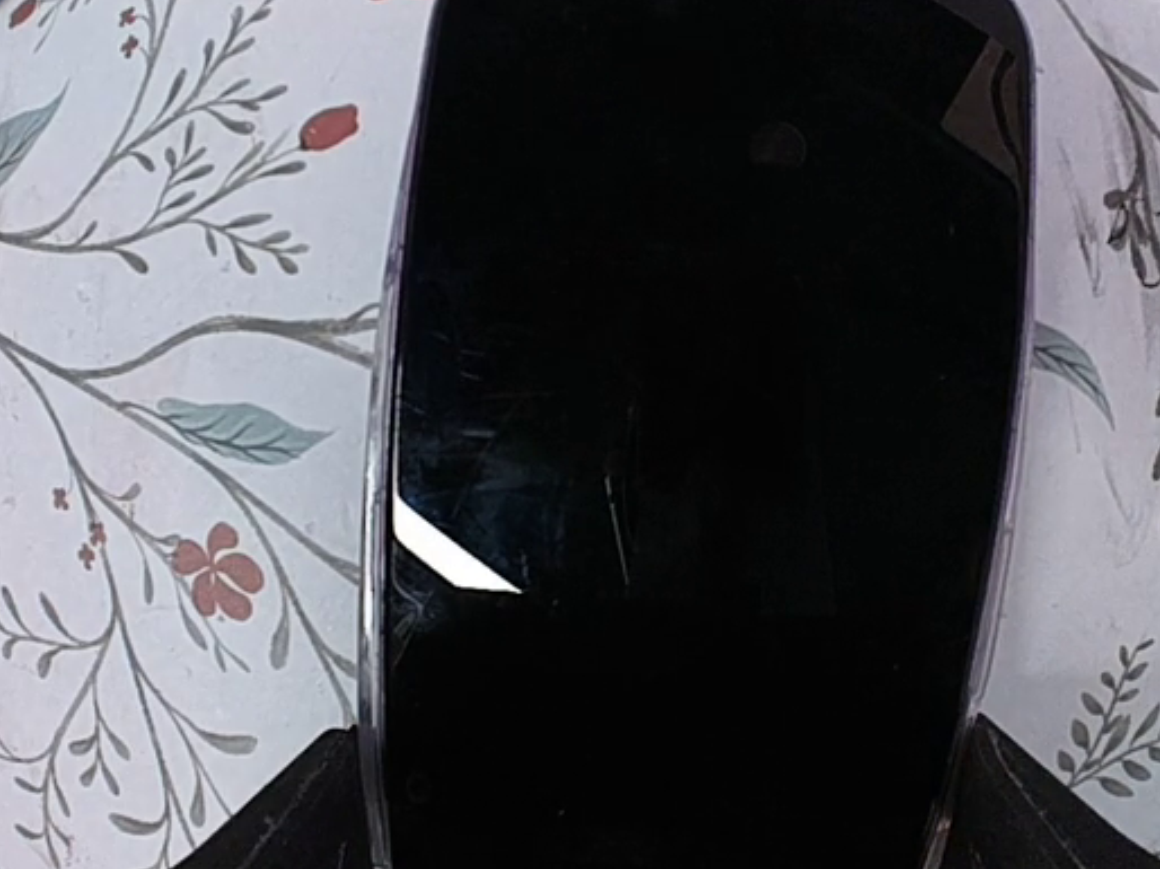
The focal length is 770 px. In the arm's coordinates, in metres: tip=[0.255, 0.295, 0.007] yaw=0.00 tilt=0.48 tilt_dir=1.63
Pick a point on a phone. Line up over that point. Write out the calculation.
Phone: pixel (702, 328)
Where the gripper would land: (655, 772)
Offset right in the image ≈ 0.006 m
Offset up in the image ≈ 0.057 m
Image right, in the arm's axes = (cos(yaw), sin(yaw)) = (cos(0.00), sin(0.00)) = (1.000, 0.000)
Image up, in the arm's axes = (-sin(yaw), cos(yaw)) = (0.000, 1.000)
Move = offset right × image right + offset up × image up = 0.006 × (1.000, 0.000) + 0.057 × (0.000, 1.000) = (0.006, 0.057) m
Target = tip + move = (0.255, 0.295) + (0.006, 0.057) = (0.261, 0.352) m
Distance to move = √(0.006² + 0.057²) = 0.057 m
Lined up before the move (within 0.02 m)? 0.057 ≥ 0.02, so no
